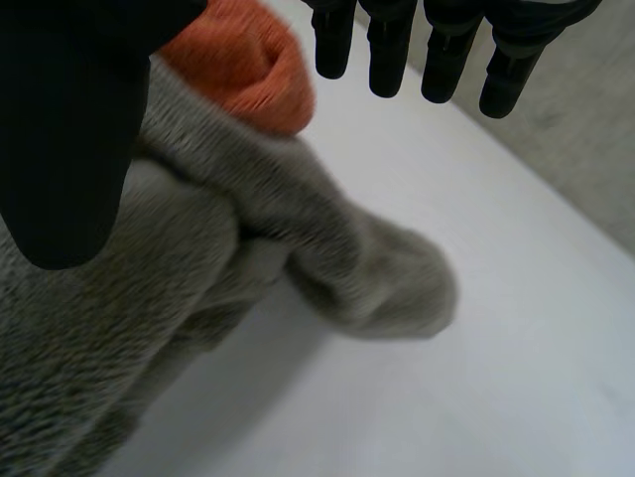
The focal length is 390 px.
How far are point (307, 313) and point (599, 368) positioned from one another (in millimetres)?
294

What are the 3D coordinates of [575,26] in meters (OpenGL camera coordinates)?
(0.373, 0.297, -0.551)

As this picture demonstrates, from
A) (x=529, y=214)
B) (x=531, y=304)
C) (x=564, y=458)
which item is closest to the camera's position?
(x=564, y=458)

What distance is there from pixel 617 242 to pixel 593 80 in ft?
0.847

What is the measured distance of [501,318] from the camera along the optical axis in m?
0.324

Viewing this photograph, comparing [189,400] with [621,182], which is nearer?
[189,400]

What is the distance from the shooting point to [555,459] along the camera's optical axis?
25.6 cm

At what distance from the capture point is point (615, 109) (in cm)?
56.0

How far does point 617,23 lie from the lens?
524 millimetres

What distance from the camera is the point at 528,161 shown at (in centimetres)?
65.3

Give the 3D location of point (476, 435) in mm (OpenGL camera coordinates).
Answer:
(100, -123, -238)

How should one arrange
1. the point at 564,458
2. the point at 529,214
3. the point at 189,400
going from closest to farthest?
the point at 189,400
the point at 564,458
the point at 529,214

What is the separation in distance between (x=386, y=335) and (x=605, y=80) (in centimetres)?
55.7

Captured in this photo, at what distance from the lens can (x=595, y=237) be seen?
59.6 cm

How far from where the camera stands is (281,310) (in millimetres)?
228

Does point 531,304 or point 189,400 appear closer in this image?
point 189,400

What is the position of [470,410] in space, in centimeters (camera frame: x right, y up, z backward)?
(10.0, -11.2, -24.8)

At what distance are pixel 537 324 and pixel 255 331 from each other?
10.47 inches

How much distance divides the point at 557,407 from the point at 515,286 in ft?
0.373

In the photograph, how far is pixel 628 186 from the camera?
588mm

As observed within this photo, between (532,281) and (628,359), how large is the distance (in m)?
0.121

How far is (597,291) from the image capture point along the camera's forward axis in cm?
45.5

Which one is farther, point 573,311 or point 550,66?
point 550,66
